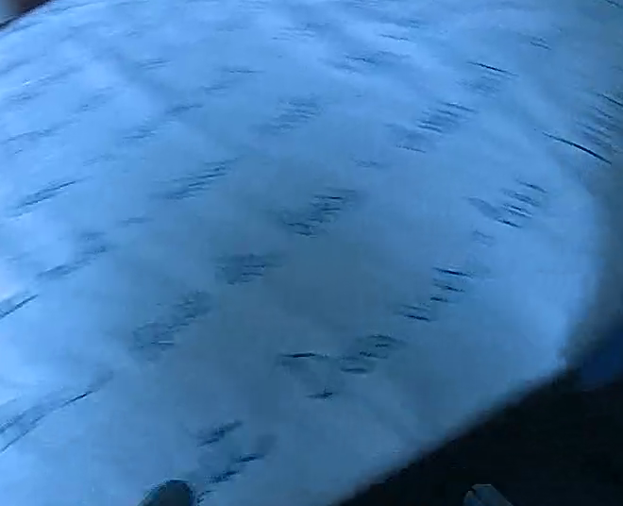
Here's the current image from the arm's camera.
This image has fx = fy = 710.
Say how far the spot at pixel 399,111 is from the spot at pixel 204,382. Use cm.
17.9
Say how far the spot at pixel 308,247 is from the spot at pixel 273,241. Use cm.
1.6
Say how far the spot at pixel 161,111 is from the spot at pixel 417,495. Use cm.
29.0
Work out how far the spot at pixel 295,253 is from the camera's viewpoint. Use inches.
11.1
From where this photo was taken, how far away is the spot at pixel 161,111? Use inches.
15.8
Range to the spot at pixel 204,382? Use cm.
23.8
